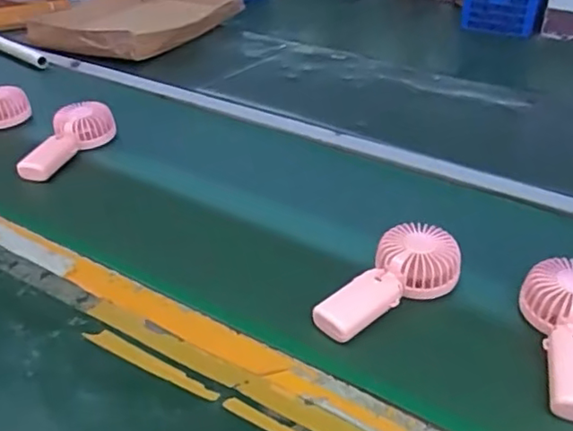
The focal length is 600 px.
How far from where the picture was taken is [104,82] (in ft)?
3.693

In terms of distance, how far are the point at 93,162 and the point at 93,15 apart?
2.361 feet

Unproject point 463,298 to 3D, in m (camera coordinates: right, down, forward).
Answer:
(0.183, 0.086, 0.620)

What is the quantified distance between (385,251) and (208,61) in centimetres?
74.6

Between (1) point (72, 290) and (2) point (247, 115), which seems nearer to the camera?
(1) point (72, 290)

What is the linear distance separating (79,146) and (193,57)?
48.0 cm

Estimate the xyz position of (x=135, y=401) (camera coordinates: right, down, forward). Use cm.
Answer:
(-12.5, 15.5, 49.9)

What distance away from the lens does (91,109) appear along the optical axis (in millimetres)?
902

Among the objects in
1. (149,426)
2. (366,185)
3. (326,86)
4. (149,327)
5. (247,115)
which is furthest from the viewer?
(326,86)

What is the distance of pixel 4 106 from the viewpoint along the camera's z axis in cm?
92.8

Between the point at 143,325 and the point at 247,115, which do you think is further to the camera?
the point at 247,115

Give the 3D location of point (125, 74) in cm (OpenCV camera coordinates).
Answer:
(-30.8, -26.9, 114.3)

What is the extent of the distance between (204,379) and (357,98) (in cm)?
73.3

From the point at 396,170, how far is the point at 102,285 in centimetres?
42.8

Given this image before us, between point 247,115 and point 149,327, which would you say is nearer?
point 149,327

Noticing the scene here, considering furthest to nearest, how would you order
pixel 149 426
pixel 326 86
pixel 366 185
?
1. pixel 326 86
2. pixel 366 185
3. pixel 149 426

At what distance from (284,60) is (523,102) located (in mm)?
466

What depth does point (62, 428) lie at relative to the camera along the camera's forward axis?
1.553 feet

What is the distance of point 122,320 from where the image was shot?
58.2cm

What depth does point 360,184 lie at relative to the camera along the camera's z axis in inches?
31.91

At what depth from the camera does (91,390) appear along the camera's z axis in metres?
0.509

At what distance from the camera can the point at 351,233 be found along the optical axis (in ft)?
2.408

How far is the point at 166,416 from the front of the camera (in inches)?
19.25
